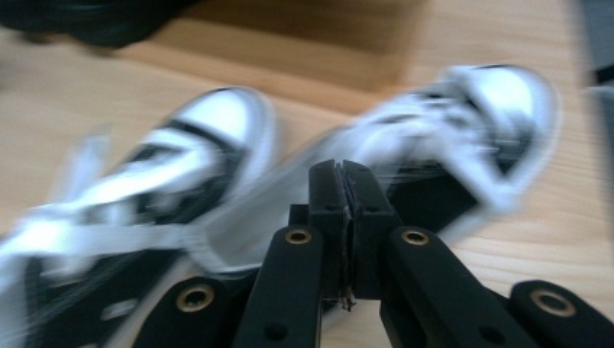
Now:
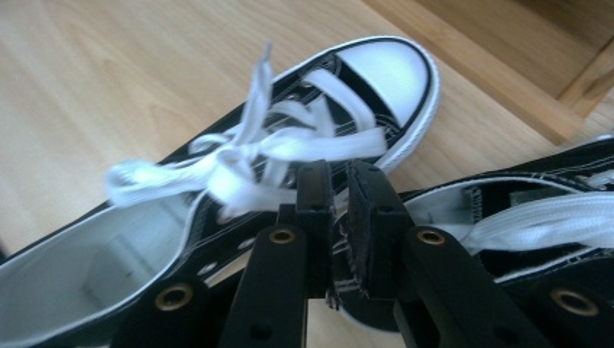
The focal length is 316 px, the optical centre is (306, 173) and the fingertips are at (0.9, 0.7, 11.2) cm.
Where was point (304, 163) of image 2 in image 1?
[155, 199]
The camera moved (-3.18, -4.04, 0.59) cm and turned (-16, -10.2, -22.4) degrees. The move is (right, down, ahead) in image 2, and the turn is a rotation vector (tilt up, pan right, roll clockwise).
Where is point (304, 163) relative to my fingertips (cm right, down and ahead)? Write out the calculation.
In image 1: (155, 199)
Lens distortion: small
Corrected for the turn = (155, 199) rotated by (16, 10.2, 22.4) degrees = (232, 65)
Shift in y = 65 − 163 = -98 px
Pixels from centre = 65 − 173 = -108 px
Depth = (focal length × move down − pixels from centre × move ahead) ÷ shift = (316 × (-4.04) − (-108) × 0.59) ÷ (-98) = (-1276.64 − (-63.72)) ÷ (-98) = -1212.92 ÷ (-98) = 12.4 cm
Right of the camera = (x − centre x) × depth ÷ focal length = (304 − 306) × 12.4 ÷ 316 = -0.1 cm
Down from the camera = (y − centre y) × depth ÷ focal length = (163 − 173) × 12.4 ÷ 316 = -0.4 cm
Offset = (right, down, depth) − fingertips = (-0.1, -0.4, 12.4) − (0.9, 0.7, 11.2) = (-1.0, -1.1, 1.2) cm
Between the fingers? maybe
